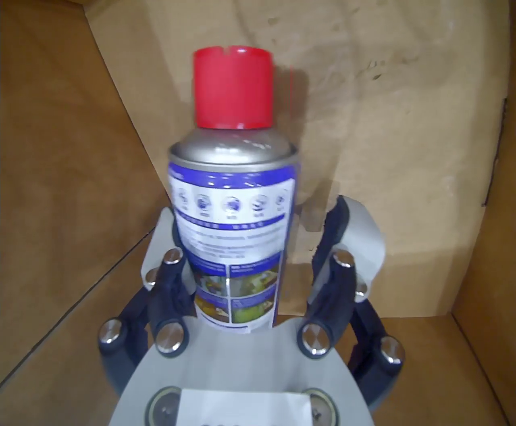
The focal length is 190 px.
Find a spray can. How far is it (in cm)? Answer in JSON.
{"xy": [231, 172], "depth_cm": 6.5}
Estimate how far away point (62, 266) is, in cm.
8.2
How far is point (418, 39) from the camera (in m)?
0.079
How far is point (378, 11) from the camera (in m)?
0.077
